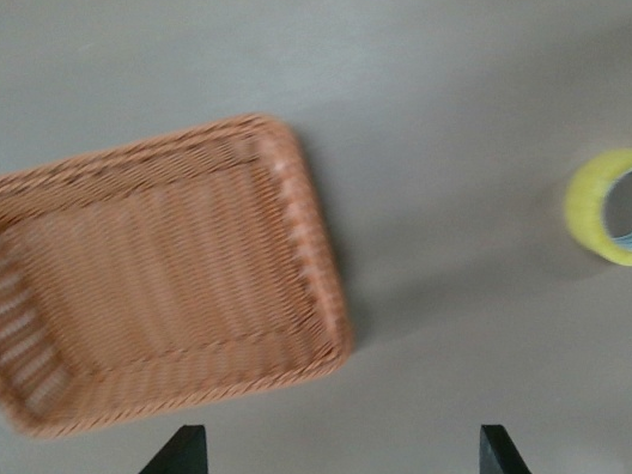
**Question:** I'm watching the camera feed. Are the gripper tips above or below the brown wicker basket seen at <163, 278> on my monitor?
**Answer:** below

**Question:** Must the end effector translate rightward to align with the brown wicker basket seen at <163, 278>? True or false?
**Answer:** false

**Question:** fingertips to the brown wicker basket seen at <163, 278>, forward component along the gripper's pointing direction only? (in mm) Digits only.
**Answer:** 307

